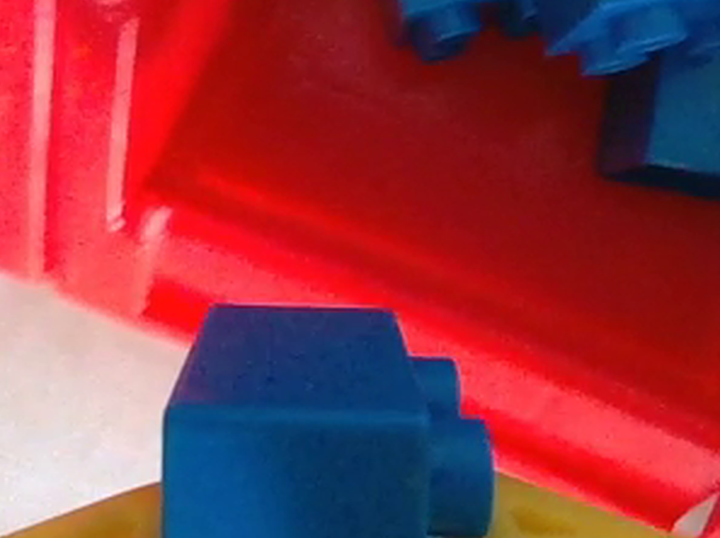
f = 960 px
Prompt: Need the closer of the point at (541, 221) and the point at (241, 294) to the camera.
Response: the point at (241, 294)

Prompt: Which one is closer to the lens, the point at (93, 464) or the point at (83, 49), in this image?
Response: the point at (83, 49)

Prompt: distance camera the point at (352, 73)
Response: ~17.7 centimeters

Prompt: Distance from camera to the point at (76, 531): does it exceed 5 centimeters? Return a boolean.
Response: true

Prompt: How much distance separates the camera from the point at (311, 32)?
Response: ~17.5 centimeters

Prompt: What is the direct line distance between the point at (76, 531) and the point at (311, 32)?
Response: ~11.7 centimeters

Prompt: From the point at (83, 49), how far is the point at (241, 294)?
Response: ~4.6 centimeters

